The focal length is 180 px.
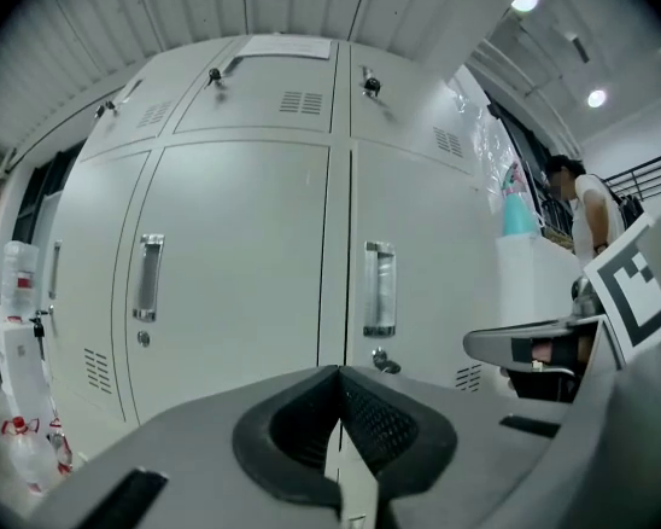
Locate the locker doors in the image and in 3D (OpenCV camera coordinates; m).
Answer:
[243,308], at (-0.097, 0.048, 0.188)

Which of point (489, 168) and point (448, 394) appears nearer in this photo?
point (448, 394)

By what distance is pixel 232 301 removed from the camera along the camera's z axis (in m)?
0.187

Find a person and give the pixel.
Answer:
(584,216)

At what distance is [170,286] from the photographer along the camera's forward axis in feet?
0.582

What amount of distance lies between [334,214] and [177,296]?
0.698 feet

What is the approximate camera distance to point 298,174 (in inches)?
8.81

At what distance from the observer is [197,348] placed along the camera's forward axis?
17.1cm

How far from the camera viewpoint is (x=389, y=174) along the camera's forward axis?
0.798 feet

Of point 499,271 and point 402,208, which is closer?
point 402,208

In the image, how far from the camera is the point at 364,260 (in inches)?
8.30

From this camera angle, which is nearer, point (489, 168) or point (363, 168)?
point (363, 168)

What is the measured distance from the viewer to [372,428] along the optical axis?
62 millimetres

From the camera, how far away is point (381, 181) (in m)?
0.239

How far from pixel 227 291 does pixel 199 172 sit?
0.549ft

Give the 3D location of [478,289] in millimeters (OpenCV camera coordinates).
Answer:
(236, 37, 240)

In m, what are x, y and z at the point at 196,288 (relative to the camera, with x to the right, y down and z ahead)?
(-0.155, 0.025, 0.183)

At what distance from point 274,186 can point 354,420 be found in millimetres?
242

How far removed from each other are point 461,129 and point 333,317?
491 millimetres
